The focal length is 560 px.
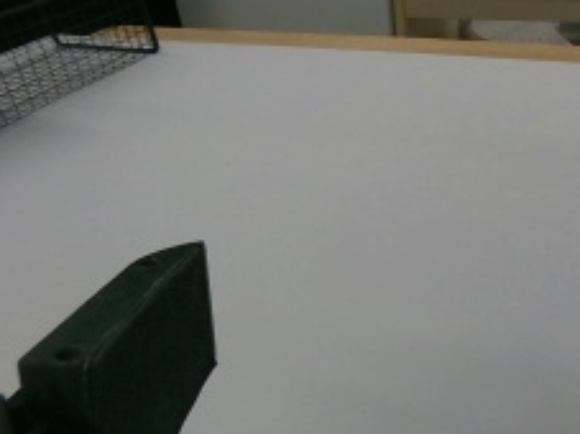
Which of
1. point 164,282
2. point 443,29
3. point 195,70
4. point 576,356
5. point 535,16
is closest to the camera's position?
point 164,282

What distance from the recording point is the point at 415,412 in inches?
7.38

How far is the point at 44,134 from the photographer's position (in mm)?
453

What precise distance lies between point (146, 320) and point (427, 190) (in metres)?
0.241

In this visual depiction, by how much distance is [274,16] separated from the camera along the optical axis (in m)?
1.710

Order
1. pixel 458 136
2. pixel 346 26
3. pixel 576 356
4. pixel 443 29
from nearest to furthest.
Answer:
pixel 576 356, pixel 458 136, pixel 443 29, pixel 346 26

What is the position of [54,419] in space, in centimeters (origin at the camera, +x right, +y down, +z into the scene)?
(-2.6, 2.3, 6.8)

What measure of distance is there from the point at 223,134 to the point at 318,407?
0.246m

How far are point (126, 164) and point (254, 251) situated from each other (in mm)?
145

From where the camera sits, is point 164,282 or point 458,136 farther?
point 458,136

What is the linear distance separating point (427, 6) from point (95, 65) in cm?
109.0

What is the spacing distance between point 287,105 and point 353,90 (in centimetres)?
5.2

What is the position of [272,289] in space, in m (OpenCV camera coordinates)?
(-0.007, 0.033, 0.256)

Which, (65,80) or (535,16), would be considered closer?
(65,80)

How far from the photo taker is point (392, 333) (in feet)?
0.721

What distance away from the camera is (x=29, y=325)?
10.58 inches

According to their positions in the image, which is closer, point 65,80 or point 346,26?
point 65,80

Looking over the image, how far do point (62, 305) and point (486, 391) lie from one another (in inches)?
7.71

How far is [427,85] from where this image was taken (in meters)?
0.415

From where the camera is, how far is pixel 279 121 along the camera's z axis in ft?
1.330

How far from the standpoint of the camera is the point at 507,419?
17.6 cm

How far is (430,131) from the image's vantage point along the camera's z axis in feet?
1.159

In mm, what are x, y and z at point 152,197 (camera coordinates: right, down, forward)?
(-79, -11, 345)
